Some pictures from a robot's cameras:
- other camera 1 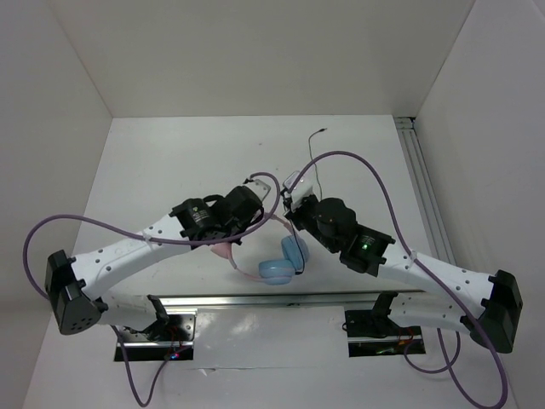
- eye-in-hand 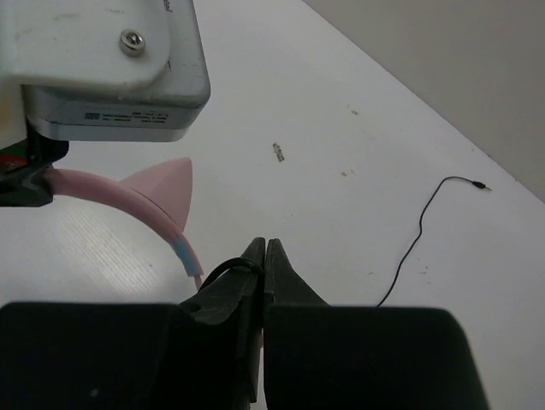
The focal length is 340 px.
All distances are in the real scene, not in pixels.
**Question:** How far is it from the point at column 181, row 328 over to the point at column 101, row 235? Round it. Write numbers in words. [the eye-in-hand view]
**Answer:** thirty-eight centimetres

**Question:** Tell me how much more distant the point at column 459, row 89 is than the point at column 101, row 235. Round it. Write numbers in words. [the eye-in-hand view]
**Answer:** twenty centimetres

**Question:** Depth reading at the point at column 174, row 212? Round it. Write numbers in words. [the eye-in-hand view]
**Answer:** twenty-one centimetres

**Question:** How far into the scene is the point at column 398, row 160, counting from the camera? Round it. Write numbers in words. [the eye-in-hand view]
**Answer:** fifty-four centimetres

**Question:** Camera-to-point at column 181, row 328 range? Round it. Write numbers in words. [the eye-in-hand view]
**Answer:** four centimetres

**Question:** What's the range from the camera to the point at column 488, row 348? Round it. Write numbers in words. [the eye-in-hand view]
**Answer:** forty-three centimetres

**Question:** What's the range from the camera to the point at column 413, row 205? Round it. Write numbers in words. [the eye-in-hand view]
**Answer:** fifty centimetres

